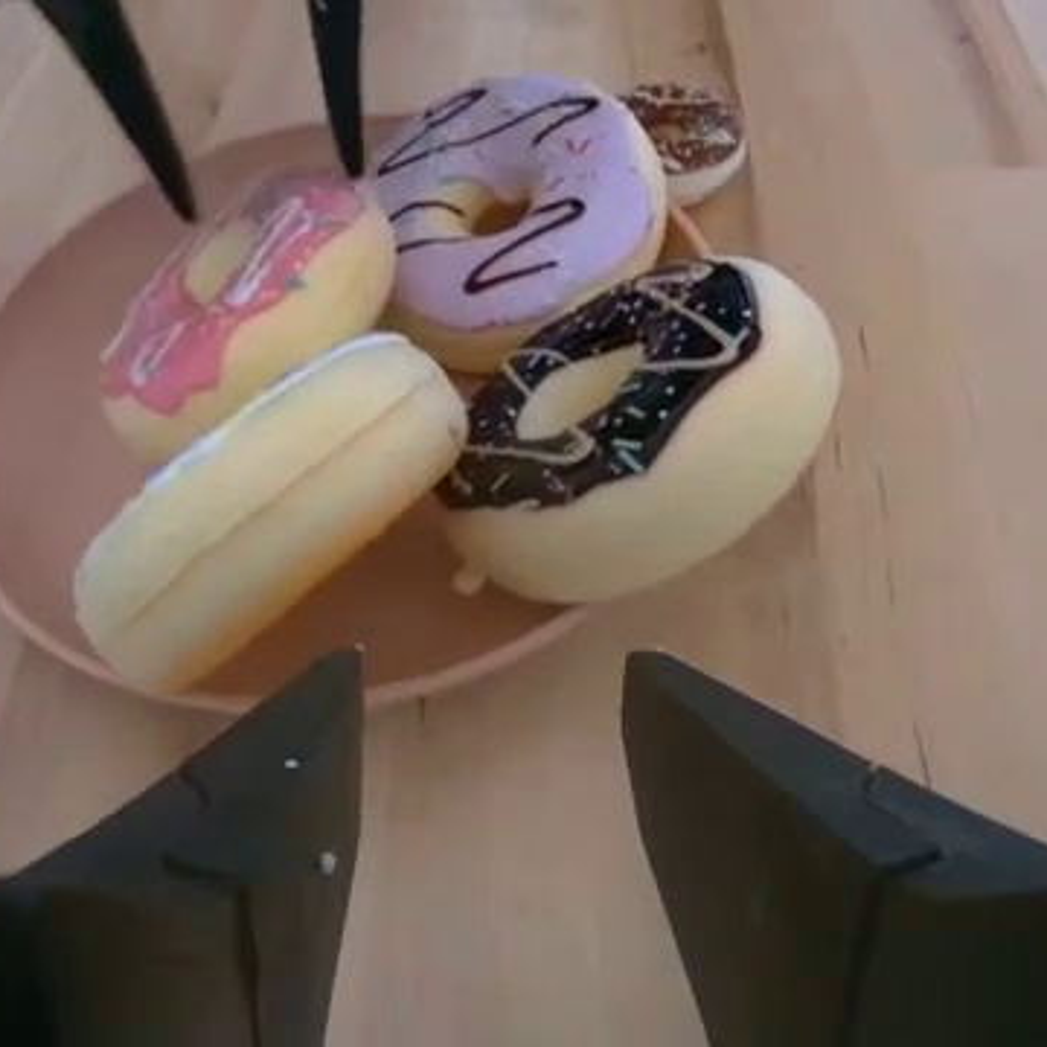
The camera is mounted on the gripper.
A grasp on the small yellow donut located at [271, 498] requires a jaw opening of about 0.029 m.
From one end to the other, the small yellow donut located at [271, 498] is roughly 0.076 m.
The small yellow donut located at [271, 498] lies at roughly 0.143 m from the camera.
